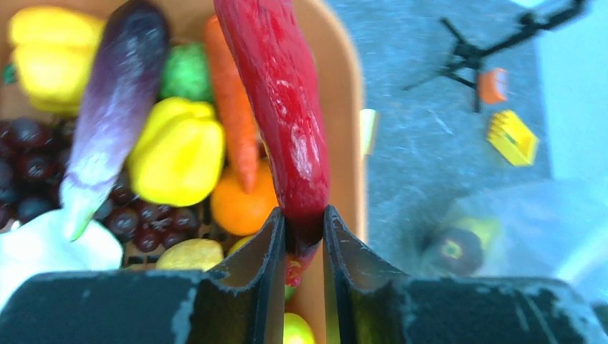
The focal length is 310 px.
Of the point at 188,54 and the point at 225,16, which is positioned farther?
the point at 188,54

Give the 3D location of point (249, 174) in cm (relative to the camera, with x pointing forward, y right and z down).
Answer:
(24.6, -4.7, 0.1)

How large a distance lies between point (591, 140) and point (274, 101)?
33.10 inches

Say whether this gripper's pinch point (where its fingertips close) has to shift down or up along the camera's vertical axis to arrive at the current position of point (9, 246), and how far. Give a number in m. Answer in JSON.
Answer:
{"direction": "down", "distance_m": 0.024}

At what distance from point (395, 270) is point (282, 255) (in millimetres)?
30

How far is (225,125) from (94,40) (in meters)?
0.113

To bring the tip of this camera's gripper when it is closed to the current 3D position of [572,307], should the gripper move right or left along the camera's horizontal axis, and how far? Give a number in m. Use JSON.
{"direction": "right", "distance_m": 0.029}

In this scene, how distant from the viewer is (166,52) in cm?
22.3

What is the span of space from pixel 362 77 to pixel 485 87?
0.942ft

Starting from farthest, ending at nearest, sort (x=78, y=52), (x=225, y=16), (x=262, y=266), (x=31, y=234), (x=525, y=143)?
(x=525, y=143) > (x=78, y=52) > (x=31, y=234) > (x=225, y=16) > (x=262, y=266)

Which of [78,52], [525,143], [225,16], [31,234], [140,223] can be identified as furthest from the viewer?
[525,143]

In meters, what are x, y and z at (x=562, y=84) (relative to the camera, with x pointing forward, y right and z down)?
(0.719, 0.594, -0.208)

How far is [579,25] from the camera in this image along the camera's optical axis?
27.41 inches

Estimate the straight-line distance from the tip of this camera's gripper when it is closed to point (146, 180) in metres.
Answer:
0.145

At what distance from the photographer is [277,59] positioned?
0.359 feet

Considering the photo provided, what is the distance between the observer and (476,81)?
1.956 feet

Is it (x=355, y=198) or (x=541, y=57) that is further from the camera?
(x=541, y=57)

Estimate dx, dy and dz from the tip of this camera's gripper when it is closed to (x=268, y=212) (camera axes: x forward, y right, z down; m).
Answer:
(0.126, -0.034, 0.016)

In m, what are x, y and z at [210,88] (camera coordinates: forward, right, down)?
(0.251, -0.080, -0.069)

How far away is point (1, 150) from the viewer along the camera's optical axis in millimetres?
189

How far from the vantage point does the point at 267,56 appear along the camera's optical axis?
108 mm

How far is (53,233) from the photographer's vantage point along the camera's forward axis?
0.196 meters

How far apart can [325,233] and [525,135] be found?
666mm

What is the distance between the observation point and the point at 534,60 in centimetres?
72.3

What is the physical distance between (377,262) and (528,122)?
76.9 centimetres

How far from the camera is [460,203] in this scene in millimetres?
538
